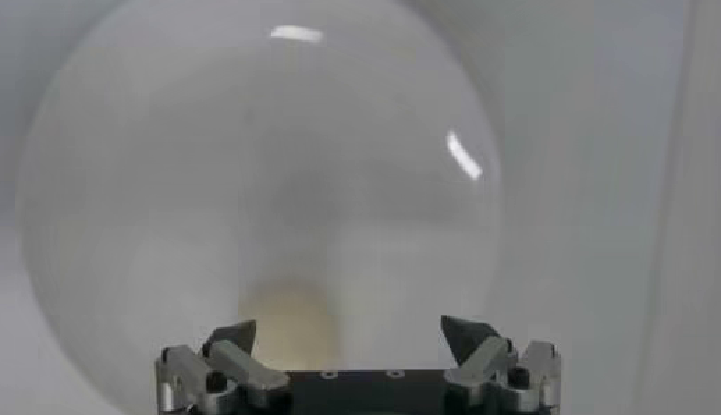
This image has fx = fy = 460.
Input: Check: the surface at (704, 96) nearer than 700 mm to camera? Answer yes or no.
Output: yes
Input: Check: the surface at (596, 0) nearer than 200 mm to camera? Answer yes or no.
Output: no
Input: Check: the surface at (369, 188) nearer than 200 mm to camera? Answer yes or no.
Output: no
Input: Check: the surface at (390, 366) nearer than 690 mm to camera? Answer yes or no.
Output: yes
